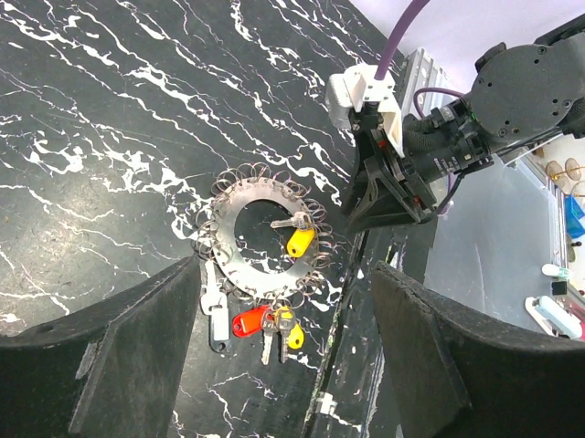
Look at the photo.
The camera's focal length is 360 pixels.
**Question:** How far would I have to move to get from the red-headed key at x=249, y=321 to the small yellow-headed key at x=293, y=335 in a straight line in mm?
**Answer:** 57 mm

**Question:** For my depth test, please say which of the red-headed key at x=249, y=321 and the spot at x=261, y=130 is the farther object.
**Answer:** the spot at x=261, y=130

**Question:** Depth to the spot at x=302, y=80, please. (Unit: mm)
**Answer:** 506 mm

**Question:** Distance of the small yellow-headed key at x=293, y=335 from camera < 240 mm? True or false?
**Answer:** false

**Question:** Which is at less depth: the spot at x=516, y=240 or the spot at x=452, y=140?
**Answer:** the spot at x=452, y=140

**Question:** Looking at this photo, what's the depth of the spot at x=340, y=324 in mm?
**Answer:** 429 mm

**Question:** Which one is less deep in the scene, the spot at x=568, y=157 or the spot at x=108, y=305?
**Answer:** the spot at x=108, y=305

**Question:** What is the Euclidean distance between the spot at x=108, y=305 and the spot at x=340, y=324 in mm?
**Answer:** 369 mm

